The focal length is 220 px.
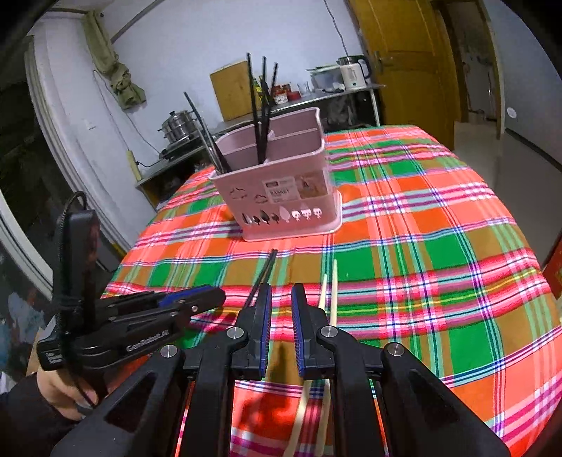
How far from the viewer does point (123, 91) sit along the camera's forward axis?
3.595 ft

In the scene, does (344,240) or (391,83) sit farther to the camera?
(391,83)

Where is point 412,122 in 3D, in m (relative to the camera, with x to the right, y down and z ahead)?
(1.046, -0.892, 1.299)

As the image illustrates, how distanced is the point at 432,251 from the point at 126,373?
1.039ft

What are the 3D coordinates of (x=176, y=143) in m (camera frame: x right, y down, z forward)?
(-0.688, -0.612, 1.229)

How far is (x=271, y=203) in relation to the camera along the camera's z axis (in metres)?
0.263

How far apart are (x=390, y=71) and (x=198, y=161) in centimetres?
152.8

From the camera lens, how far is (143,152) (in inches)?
54.88

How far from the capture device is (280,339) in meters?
0.190

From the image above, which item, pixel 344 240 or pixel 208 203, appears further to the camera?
pixel 208 203

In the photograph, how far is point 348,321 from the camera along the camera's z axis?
0.592 ft

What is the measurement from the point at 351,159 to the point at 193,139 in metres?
1.182

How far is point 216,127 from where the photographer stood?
4.798ft

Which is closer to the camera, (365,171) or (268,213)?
(268,213)

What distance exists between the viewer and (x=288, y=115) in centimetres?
26.5

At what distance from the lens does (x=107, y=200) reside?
1023 millimetres

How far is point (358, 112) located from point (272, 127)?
159.7cm

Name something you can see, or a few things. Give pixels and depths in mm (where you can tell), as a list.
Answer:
- plaid tablecloth (422, 246): 201 mm
- steamer pot (177, 123): 1221 mm
- yellow door (404, 60)
- pale wooden chopsticks (334, 293): 201 mm
